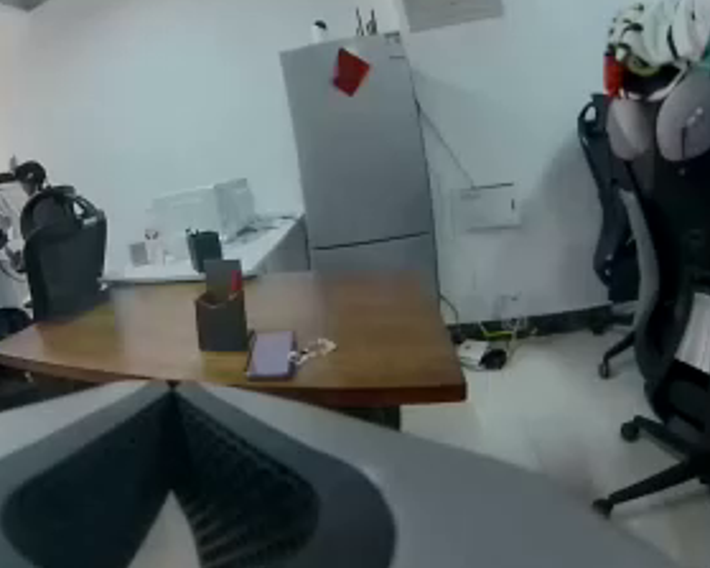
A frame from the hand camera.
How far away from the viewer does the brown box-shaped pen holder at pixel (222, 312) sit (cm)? 68.3 cm.
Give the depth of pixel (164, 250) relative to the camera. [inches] 50.5 in.
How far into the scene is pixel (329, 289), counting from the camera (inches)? 39.6 in.
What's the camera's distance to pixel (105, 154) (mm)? 2024 mm.
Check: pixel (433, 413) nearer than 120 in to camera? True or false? True.
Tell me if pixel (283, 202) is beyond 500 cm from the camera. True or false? False.
